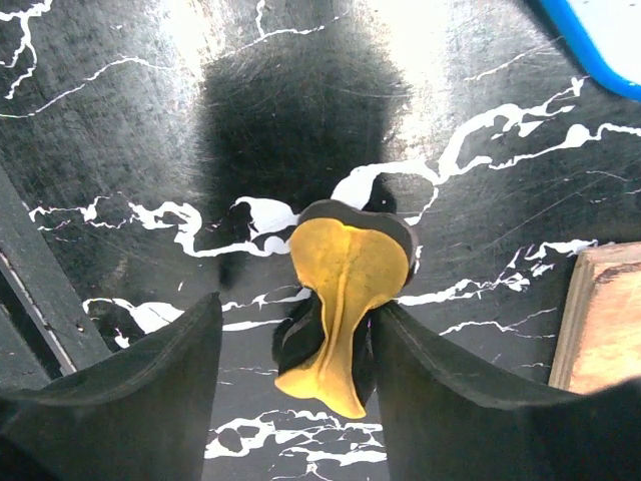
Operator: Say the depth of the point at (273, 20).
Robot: 11.6 centimetres
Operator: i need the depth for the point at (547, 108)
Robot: 13.0 centimetres
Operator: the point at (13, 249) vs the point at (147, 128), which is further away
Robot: the point at (13, 249)
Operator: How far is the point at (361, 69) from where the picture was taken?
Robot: 12.3 centimetres
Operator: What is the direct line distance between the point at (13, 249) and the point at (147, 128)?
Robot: 7.2 centimetres
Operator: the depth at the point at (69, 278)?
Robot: 15.4 centimetres
